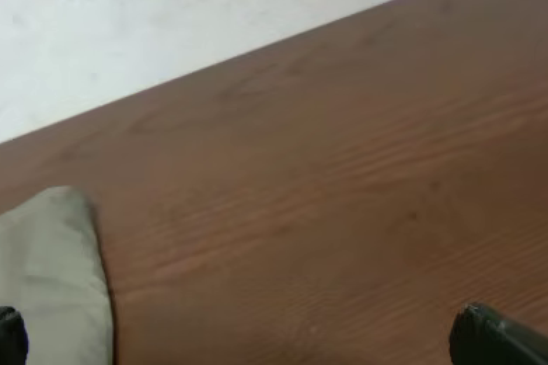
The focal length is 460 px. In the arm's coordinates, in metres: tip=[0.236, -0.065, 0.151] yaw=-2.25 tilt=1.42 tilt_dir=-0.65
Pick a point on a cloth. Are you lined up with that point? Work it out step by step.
Cloth: at (23, 264)
Where the gripper would land, going straight down: below the picture
Offset right in the picture ≈ -0.188 m
Offset up in the picture ≈ 0.174 m
Picture right, in the arm's axes = (cos(yaw), sin(yaw)) = (cos(-2.25), sin(-2.25)) = (-0.628, -0.778)
Picture up, in the arm's axes = (-sin(yaw), cos(yaw)) = (0.778, -0.628)
Move = offset right * picture right + offset up * picture up = -0.188 * (-0.628, -0.778) + 0.174 * (0.778, -0.628) = (0.253, 0.037) m
Target = tip + move = (0.236, -0.065) + (0.253, 0.037) = (0.489, -0.028) m
Distance to move = sqrt(0.253^2 + 0.037^2) = 0.256 m
Lined up (within 0.02 m)? 0.256 >= 0.02, so no
